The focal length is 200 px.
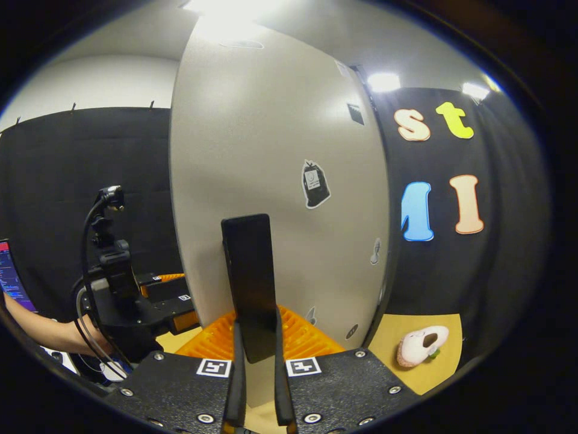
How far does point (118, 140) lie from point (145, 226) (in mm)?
329

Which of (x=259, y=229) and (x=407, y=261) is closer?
(x=259, y=229)

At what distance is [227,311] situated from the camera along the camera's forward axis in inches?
4.60

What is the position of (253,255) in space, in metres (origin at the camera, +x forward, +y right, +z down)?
(0.111, -0.021, 0.026)

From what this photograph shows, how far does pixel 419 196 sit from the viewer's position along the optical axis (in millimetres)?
792

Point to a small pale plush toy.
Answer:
(421,346)

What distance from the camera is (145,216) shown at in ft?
1.613

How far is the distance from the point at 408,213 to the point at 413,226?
73mm

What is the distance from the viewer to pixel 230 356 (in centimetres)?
7.0

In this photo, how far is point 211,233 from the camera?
4.32 inches

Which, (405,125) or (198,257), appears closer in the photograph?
(198,257)

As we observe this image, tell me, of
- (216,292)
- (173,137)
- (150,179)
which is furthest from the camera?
(150,179)

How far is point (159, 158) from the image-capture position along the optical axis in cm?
52.9

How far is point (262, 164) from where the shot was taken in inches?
5.38

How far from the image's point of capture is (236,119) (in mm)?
120

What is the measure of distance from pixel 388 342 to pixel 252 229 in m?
0.753

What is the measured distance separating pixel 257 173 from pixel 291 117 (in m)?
0.073

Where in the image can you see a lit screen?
(9, 274)

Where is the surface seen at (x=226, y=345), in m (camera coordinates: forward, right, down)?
(0.081, -0.031, 0.081)
